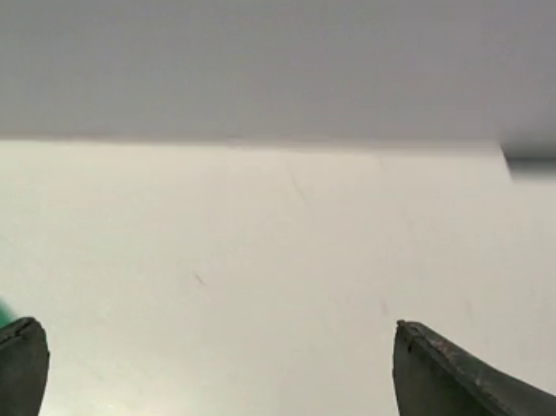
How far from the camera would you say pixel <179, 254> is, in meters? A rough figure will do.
Close to 0.62 meters.

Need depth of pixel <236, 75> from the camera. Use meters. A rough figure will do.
Approximately 0.63 meters.

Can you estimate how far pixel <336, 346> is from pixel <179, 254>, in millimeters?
182 millimeters or so.

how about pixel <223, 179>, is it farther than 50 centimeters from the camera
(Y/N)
Y

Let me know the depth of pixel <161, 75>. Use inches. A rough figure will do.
The camera is 24 inches from pixel <161, 75>.

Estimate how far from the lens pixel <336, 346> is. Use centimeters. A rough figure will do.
The camera is 62 centimeters from pixel <336, 346>.

